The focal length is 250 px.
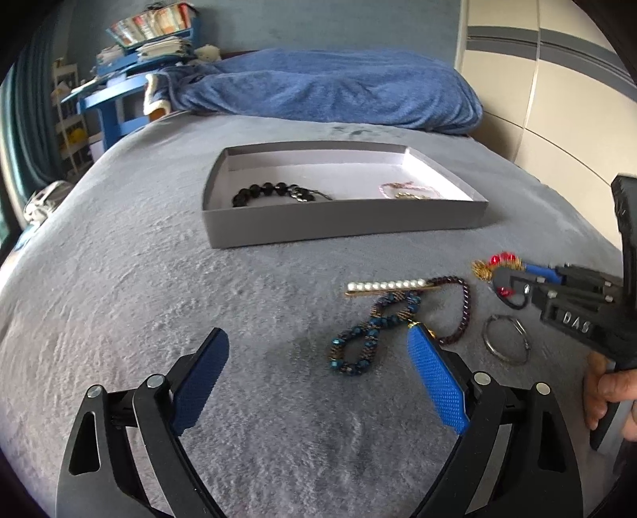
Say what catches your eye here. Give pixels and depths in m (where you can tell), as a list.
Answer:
- blue bead bracelet [366,339]
- pearl clip [387,285]: 0.166 m

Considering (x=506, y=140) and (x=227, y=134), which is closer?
(x=227, y=134)

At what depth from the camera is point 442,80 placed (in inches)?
27.45

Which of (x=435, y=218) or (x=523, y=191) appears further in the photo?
(x=523, y=191)

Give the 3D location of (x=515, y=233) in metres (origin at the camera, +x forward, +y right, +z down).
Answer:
(0.255, 0.270, -0.041)

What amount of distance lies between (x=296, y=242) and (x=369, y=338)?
0.10 metres

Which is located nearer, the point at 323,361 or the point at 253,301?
the point at 323,361

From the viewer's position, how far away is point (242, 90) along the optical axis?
0.71 metres

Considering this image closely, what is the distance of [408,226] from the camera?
22.0cm

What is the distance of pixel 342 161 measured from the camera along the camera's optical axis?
0.35 m

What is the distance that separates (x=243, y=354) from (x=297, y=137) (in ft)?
1.53

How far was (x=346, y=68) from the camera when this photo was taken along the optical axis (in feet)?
2.61

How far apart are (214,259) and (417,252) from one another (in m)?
0.17

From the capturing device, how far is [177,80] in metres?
0.63

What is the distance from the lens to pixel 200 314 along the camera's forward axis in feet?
0.46

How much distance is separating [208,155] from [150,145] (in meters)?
0.22

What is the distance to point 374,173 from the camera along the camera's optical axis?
333 millimetres

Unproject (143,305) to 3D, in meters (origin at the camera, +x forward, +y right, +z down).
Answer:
(0.139, -0.123, 0.030)
